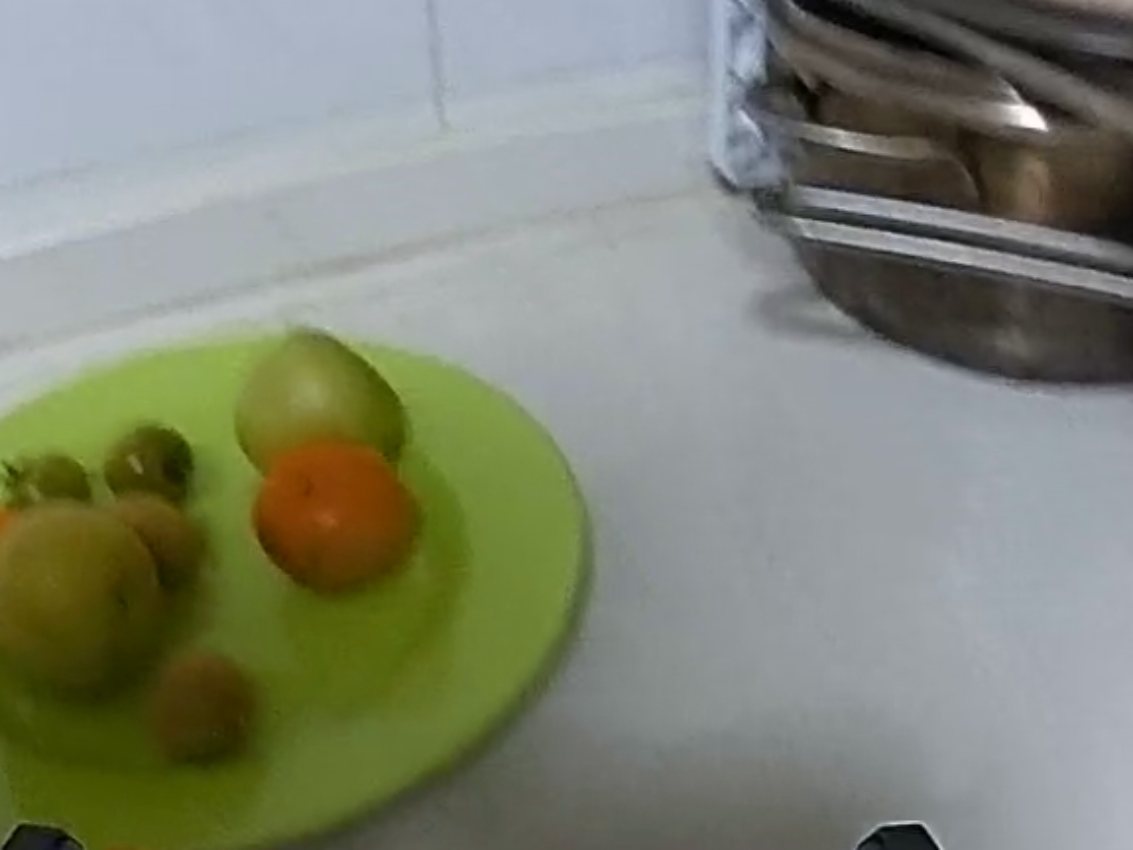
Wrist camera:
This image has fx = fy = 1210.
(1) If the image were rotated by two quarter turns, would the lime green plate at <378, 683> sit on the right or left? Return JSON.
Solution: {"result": "right"}
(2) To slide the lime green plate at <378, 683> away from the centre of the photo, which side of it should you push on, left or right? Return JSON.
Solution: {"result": "right"}
